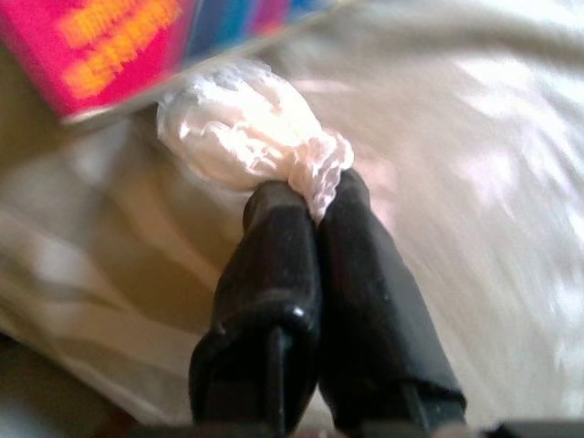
Distance of the crumpled white tissue near (242, 133) from camera < 6.2 inches? Yes or no?

yes

Is the spot at pixel (531, 141) farther from the camera than the spot at pixel (168, 107)? Yes or no?

yes

Estimate depth: the spot at pixel (574, 258). Measure in inches. No need to be exact.

5 inches

Say whether the spot at pixel (259, 179) sits closer to the lens than the spot at pixel (513, 285) does. Yes or no?

yes

If you stretched a string from the spot at pixel (388, 109) straight to the crumpled white tissue near (242, 133), how long would it be in inches? No need to be exact.

2 inches

So how far away from us is the spot at pixel (388, 109) in this picture in inches? No need to be exact.

4 inches

The spot at pixel (78, 203): less than 10 inches from camera? Yes or no?

yes

How distant is the spot at pixel (259, 179) from the spot at pixel (574, 258) in inches? No need to be exact.

5 inches

